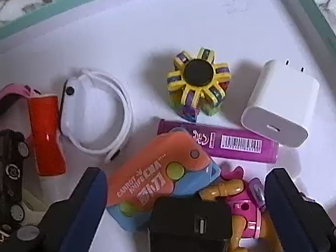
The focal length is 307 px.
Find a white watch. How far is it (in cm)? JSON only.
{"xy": [95, 114], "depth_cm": 21.8}
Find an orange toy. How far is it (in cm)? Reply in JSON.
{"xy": [158, 179], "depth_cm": 17.3}
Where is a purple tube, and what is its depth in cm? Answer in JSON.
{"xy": [222, 142], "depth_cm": 19.6}
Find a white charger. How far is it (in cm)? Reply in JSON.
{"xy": [280, 109], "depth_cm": 17.6}
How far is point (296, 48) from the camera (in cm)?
23.1
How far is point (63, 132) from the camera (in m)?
0.183
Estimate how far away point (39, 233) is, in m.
0.073
